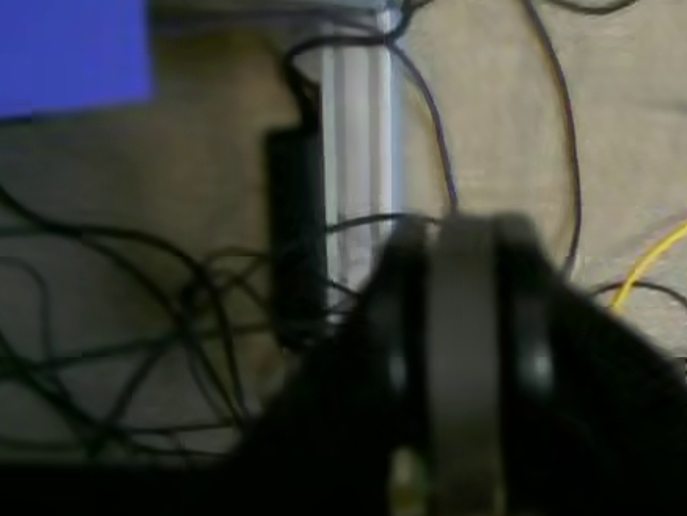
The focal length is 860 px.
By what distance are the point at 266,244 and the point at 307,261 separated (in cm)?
5.3

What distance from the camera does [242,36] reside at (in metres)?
0.763

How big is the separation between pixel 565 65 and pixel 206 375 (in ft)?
1.441

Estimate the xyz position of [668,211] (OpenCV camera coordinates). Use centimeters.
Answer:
(28.3, -4.1, 71.8)

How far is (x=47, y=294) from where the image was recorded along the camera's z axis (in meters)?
0.865

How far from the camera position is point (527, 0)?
70.2 centimetres

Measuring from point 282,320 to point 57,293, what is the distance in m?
0.222

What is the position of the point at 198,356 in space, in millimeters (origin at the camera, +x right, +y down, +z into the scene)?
(-132, 95, 850)

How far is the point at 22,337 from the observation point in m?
0.883

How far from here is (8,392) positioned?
2.963 ft

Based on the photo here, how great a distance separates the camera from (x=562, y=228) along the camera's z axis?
2.434 ft

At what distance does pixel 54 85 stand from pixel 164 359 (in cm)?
65.1

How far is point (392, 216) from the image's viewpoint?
0.746m

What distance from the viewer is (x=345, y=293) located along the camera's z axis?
2.521 ft

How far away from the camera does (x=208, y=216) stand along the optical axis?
81.1 centimetres

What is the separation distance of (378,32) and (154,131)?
0.731ft

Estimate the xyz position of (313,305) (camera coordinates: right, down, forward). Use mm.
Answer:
(-23, 44, 780)
